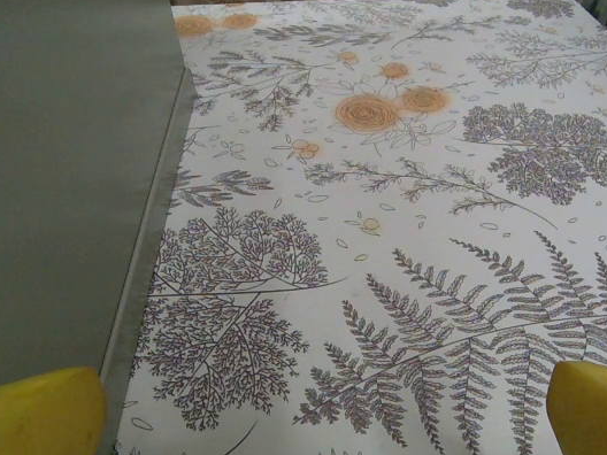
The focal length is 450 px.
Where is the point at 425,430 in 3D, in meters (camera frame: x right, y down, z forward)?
(0.044, 0.073, 0.161)

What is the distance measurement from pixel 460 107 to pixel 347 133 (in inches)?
3.13

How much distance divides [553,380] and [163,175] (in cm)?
19.4

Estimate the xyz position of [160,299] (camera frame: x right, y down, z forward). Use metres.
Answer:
(-0.063, 0.031, 0.200)

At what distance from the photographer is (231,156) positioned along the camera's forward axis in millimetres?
260

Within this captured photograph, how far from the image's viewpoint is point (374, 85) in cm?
30.4

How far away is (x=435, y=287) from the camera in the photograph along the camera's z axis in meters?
0.20

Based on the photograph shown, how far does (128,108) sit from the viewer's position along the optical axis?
19.2 cm

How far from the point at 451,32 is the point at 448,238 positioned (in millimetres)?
216

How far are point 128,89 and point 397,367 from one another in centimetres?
16.1

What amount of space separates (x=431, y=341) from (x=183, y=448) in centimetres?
10.2

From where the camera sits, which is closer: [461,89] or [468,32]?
[461,89]

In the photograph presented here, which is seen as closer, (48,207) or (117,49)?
(48,207)

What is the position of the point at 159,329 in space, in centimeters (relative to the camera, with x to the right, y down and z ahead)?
(-6.0, 4.2, 19.1)

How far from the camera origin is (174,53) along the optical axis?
0.27 m

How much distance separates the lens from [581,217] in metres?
0.22

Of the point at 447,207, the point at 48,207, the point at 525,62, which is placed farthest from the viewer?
the point at 525,62

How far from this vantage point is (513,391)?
169 millimetres

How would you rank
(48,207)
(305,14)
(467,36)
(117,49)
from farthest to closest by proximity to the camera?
(305,14)
(467,36)
(117,49)
(48,207)

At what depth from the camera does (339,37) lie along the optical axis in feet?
1.15

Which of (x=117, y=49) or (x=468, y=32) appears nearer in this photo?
(x=117, y=49)

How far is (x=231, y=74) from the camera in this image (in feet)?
1.04

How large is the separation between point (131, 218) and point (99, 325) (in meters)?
0.05
